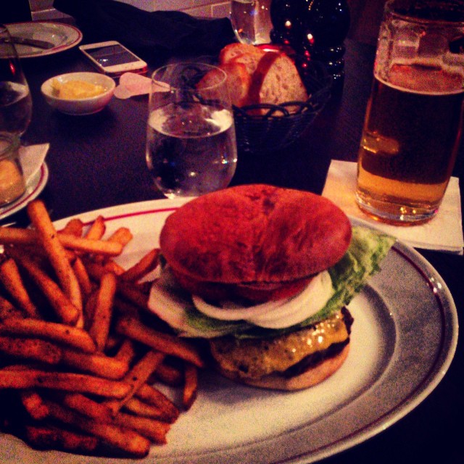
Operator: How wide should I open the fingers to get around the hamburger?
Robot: 124 millimeters.
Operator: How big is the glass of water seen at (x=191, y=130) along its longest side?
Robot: 101 millimeters.
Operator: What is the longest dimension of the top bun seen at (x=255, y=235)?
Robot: 118 millimeters.
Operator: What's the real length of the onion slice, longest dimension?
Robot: 83 millimeters.
